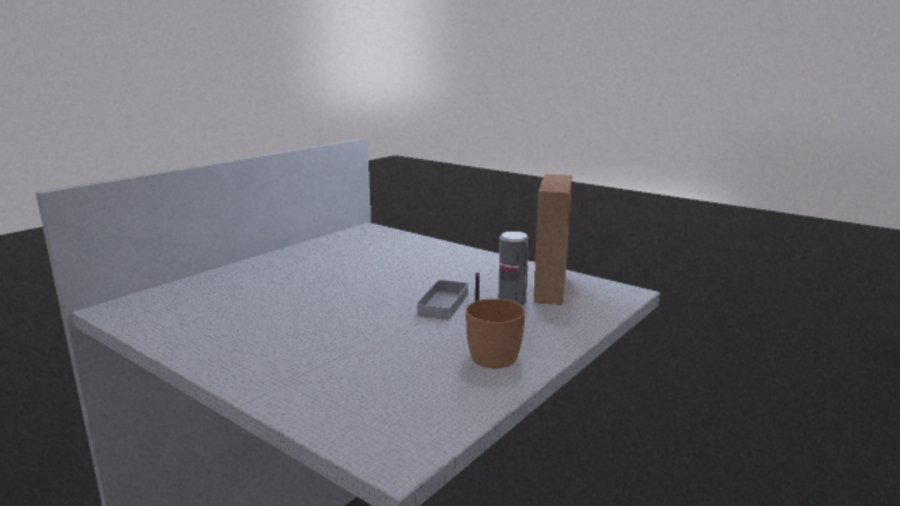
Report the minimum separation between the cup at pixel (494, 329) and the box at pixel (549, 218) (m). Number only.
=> 0.189
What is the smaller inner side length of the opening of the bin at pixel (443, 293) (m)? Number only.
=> 0.060
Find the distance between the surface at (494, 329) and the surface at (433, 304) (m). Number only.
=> 0.276
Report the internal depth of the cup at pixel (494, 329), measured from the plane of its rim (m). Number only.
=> 0.077
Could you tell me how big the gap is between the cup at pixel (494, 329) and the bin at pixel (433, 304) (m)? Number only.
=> 0.116
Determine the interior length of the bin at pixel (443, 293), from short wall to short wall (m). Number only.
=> 0.126
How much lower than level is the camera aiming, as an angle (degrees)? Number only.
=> 19
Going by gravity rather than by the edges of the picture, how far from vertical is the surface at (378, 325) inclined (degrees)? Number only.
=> 90
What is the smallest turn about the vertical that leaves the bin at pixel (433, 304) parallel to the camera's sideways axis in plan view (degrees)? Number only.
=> 73
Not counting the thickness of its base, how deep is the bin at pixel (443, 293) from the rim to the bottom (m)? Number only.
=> 0.022
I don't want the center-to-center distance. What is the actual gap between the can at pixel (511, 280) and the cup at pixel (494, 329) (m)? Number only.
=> 0.148
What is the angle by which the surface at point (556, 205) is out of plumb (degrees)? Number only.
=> 0
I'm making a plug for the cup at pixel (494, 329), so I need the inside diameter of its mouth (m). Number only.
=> 0.086
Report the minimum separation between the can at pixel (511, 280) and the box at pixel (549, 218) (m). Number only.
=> 0.013
